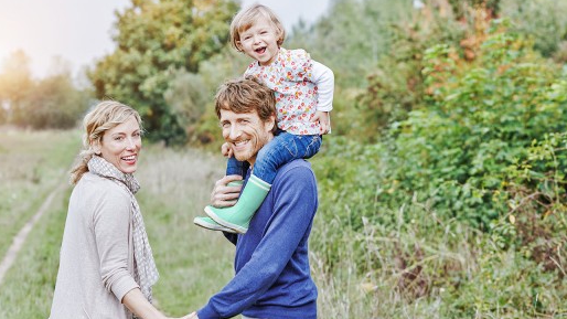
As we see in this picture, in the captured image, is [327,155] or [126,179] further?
[327,155]

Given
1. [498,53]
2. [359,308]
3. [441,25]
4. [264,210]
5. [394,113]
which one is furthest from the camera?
[441,25]

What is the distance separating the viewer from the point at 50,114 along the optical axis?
7771 cm

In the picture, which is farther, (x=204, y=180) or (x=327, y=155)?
(x=204, y=180)

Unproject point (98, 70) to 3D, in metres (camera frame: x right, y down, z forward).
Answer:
(-10.09, -4.88, 34.96)

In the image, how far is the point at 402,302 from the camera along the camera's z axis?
17.1 ft

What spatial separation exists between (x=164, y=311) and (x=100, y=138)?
4.33 meters

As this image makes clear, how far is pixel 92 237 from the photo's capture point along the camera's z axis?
2.80 meters

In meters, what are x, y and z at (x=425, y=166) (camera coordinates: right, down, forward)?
(1.82, 0.08, 8.33)

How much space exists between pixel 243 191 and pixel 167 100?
80.3ft

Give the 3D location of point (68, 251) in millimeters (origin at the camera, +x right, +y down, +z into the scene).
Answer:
(-942, 402, 2822)

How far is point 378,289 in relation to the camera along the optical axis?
5366 mm

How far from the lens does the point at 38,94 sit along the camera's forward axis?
7870 centimetres

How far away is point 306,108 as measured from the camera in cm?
313

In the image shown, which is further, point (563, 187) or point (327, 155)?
point (327, 155)

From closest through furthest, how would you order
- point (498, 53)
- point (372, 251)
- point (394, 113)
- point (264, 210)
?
point (264, 210) → point (372, 251) → point (498, 53) → point (394, 113)

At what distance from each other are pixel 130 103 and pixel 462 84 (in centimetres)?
2446

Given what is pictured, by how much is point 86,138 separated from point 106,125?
165 mm

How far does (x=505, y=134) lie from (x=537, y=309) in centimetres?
304

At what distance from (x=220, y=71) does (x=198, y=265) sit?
1529cm

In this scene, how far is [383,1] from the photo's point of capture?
1231 inches

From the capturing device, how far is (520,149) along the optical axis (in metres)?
7.14

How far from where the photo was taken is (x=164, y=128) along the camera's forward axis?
29.0 metres
